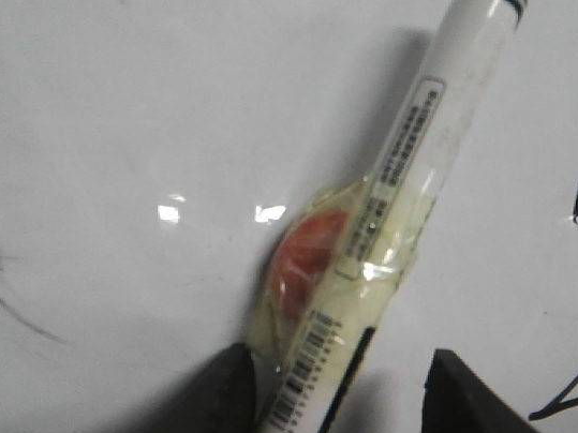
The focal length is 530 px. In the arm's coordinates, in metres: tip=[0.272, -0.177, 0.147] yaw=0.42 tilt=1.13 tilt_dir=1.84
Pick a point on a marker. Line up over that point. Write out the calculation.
Marker: pixel (373, 235)
Spot straight below the gripper: (339, 385)
Gap right in the picture: about -0.006 m, after correcting for the viewing angle (in raw pixels, the point is right of the landing spot)
Gap up in the picture: about 0.014 m
Picture right, in the arm's axes = (cos(yaw), sin(yaw)) = (cos(0.42), sin(0.42)) = (0.913, 0.408)
Picture up, in the arm's axes = (-sin(yaw), cos(yaw)) = (-0.408, 0.913)
Move = gap right * picture right + gap up * picture up = -0.006 * (0.913, 0.408) + 0.014 * (-0.408, 0.913) = (-0.011, 0.010) m
Goal = tip + move = (0.272, -0.177) + (-0.011, 0.010) = (0.261, -0.167) m
Distance to move = sqrt((-0.011)^2 + 0.010^2) = 0.015 m
Lined up already (within 0.02 m)? 0.015 < 0.02, so yes
